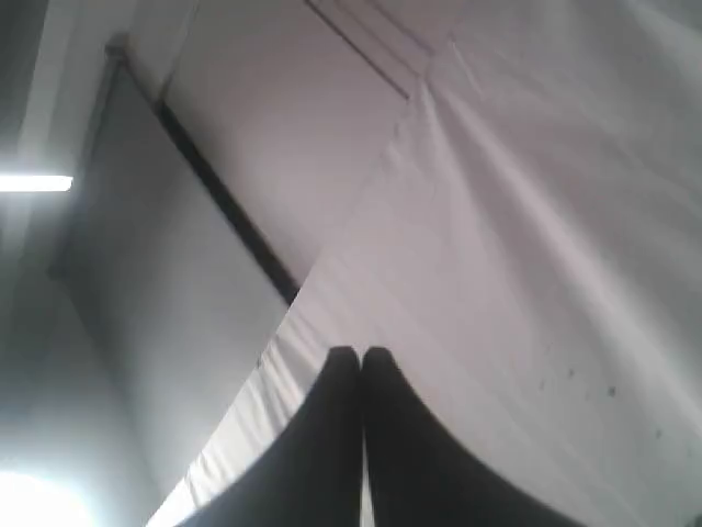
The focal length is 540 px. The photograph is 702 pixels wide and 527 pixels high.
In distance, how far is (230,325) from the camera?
99.5cm

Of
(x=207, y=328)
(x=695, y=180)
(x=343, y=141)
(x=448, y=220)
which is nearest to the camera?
(x=695, y=180)

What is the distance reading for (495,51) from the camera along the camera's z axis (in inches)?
21.74

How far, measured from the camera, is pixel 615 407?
17.01 inches

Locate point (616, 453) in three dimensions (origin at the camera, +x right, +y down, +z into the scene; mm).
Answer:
(210, 168, 428)

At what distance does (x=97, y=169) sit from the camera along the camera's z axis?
142.3 centimetres

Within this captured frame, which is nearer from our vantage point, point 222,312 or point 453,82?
point 453,82

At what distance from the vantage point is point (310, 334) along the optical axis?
71.3 centimetres

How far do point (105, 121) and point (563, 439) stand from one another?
1304 mm

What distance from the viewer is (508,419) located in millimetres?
500

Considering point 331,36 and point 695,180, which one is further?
point 331,36

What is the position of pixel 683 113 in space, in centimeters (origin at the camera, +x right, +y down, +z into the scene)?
(25.7, -9.7, 42.0)

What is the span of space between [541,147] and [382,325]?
0.26 m

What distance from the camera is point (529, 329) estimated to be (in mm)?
492

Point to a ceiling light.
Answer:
(34, 184)

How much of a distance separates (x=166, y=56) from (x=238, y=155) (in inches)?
14.28

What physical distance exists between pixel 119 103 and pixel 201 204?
458 mm

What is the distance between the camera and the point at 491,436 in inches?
20.04
